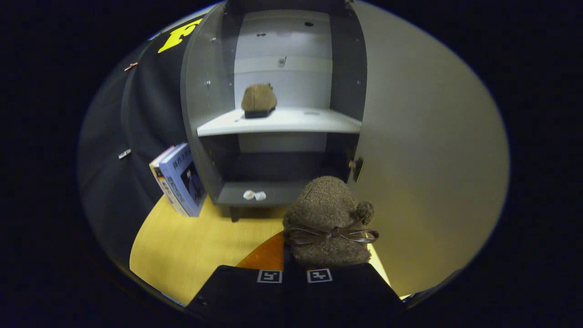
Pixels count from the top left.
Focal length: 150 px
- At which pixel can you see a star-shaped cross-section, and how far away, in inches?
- I don't see a star-shaped cross-section.
